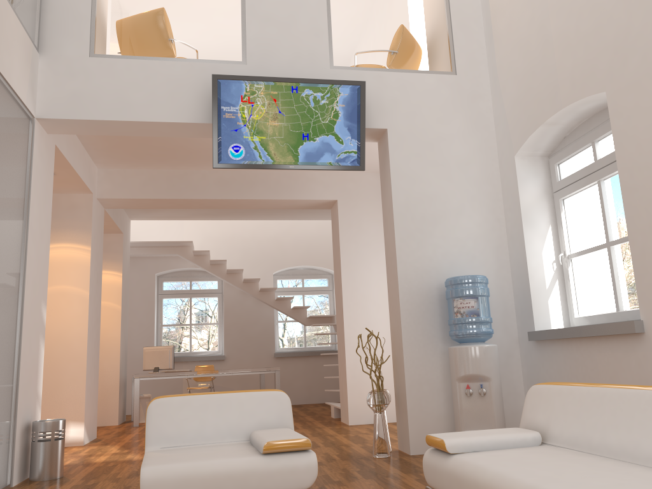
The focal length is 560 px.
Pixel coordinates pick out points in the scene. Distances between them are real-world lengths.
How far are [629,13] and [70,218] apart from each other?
6169mm

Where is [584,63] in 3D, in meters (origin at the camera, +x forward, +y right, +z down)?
(4.25, 1.95, -1.36)

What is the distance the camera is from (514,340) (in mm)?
5230

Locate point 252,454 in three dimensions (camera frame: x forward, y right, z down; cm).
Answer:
(304, -40, 113)

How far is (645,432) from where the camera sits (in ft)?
7.53

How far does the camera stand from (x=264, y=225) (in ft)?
38.0

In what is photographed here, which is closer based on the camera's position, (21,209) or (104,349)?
(21,209)

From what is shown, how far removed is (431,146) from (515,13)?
4.67 ft

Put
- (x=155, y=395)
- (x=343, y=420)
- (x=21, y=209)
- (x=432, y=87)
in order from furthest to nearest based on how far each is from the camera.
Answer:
(x=155, y=395) > (x=343, y=420) > (x=432, y=87) > (x=21, y=209)

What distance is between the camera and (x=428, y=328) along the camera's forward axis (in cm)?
511

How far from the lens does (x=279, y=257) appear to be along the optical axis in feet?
37.8

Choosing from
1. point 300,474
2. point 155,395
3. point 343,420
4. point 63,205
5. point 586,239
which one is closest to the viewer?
point 300,474

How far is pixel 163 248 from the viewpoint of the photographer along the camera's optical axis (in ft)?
34.4

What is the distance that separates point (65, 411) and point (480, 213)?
16.7 feet

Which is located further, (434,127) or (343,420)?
(343,420)

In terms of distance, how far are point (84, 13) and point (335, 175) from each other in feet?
12.4

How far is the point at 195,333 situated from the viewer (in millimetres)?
12948

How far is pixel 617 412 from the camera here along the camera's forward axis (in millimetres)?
2488

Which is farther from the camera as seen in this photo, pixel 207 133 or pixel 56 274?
pixel 56 274

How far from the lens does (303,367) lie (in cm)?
1115

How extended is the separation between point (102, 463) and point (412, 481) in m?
2.98

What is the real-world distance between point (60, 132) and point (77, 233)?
6.69 ft

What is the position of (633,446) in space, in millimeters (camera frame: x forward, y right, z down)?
(2331, 1271, 835)
